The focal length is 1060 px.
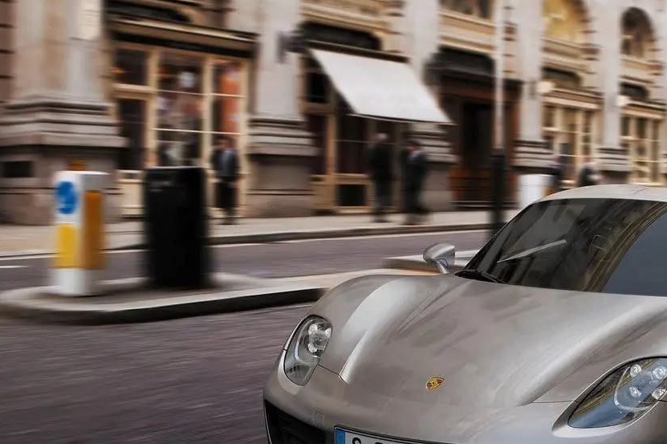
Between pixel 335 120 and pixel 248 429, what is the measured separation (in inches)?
770

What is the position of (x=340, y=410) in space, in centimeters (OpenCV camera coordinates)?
(2, 60, 339)

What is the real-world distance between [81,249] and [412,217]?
14.0 metres

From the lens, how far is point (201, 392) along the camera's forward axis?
559 cm

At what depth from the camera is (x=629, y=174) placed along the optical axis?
110 feet

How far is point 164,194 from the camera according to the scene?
29.7ft

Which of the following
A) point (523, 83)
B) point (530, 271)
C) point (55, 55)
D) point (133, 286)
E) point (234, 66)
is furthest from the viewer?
point (523, 83)

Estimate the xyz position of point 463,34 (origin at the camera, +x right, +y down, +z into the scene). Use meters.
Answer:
(3.38, -4.89, 27.31)

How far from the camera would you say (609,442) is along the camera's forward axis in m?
3.00

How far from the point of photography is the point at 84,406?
5274mm

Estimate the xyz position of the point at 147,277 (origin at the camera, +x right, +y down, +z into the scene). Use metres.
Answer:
(-1.56, 0.46, 9.19)

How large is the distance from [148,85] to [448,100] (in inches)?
356

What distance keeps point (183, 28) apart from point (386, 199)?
17.3 ft

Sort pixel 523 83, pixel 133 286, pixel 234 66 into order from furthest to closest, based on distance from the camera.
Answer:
pixel 523 83
pixel 234 66
pixel 133 286

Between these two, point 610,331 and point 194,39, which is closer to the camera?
point 610,331

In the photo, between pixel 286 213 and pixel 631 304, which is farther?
pixel 286 213

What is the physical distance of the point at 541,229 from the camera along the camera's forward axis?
14.6 feet

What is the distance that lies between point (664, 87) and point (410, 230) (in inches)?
777

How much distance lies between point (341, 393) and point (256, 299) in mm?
5359

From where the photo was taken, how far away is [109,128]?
62.2 ft

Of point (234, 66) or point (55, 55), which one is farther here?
point (234, 66)

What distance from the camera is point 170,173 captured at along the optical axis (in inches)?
351

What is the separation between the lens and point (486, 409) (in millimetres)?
3146
